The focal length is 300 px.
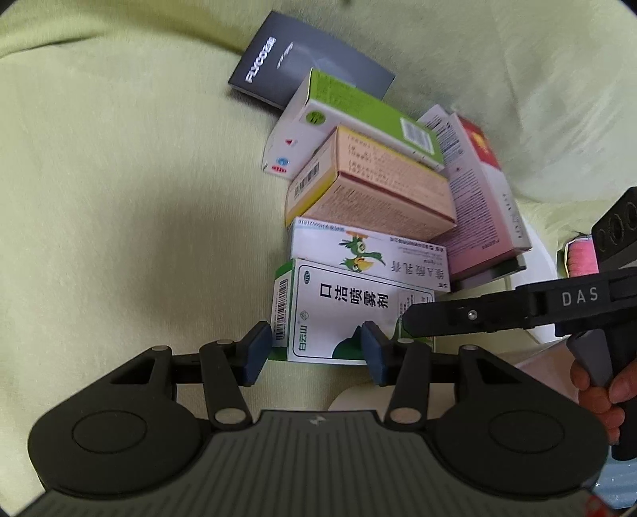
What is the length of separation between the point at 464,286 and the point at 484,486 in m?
0.256

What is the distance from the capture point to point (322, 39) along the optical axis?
0.197m

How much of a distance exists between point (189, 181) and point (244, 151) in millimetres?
55

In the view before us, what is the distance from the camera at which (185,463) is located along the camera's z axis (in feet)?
0.136

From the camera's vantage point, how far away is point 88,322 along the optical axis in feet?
0.473

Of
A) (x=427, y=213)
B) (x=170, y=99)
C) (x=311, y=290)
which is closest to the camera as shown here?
(x=311, y=290)

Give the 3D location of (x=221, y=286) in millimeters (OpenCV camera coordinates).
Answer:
(-66, 17, 192)

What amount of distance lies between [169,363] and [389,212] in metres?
0.154

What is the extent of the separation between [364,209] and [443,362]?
0.377 ft

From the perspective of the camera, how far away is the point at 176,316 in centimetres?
17.3

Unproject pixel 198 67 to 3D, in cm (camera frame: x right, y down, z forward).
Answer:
(-12.1, -19.4, 23.4)

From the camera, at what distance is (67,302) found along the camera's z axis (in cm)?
14.0

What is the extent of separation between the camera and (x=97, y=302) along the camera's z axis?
151 millimetres

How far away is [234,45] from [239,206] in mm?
194

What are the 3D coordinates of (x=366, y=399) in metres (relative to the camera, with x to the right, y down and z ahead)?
(0.030, 0.087, 0.172)

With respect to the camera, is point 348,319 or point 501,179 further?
point 501,179

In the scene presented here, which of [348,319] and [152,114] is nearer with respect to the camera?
[348,319]

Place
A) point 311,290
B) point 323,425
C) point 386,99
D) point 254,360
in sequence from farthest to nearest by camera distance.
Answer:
point 386,99 → point 311,290 → point 254,360 → point 323,425

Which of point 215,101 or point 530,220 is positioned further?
point 530,220

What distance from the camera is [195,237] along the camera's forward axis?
193 mm

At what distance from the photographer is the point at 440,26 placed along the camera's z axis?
0.609 ft

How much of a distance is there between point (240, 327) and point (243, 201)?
0.093 m

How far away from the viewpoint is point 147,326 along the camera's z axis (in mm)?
163
